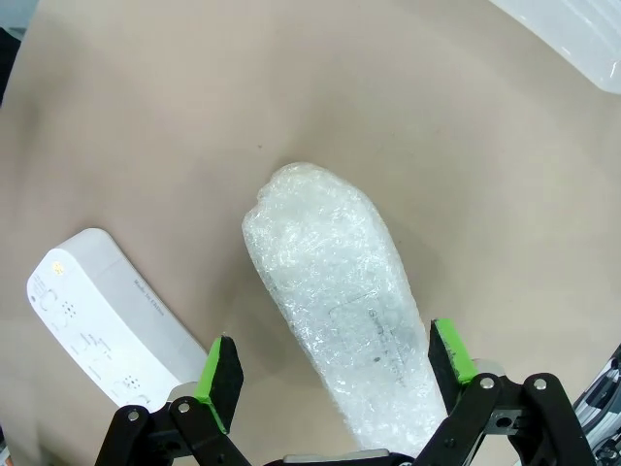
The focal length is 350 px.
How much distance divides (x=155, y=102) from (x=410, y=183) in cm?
16.6

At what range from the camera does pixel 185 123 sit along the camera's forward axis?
7.80 inches

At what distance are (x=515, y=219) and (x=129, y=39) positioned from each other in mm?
281

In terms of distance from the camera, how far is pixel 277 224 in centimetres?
14.0

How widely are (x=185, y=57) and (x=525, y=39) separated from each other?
0.22 meters

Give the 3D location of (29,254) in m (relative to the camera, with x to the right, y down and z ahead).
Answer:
(-0.237, 0.015, 0.230)

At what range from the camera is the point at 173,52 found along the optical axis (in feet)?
0.61

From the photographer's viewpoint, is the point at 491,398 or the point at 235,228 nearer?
the point at 491,398

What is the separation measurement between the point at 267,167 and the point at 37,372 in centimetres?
32.8

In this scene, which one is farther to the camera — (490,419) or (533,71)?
(533,71)

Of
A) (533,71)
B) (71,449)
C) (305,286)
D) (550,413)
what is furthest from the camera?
(71,449)

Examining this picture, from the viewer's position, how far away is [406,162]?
0.657ft

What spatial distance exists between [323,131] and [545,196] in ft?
0.51

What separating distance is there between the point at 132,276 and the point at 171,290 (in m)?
0.03

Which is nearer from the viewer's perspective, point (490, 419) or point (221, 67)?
point (490, 419)

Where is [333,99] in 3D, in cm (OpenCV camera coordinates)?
(1.3, -7.9, 19.2)

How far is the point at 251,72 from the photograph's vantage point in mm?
188

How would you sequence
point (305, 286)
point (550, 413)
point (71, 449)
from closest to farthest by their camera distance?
point (550, 413) < point (305, 286) < point (71, 449)

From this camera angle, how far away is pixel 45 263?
0.589 ft

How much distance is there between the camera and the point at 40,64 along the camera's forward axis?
18.4 cm

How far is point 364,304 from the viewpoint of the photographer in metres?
0.14

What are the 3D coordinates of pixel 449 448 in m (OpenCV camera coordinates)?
(0.034, 0.052, 0.071)

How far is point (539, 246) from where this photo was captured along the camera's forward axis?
211 millimetres
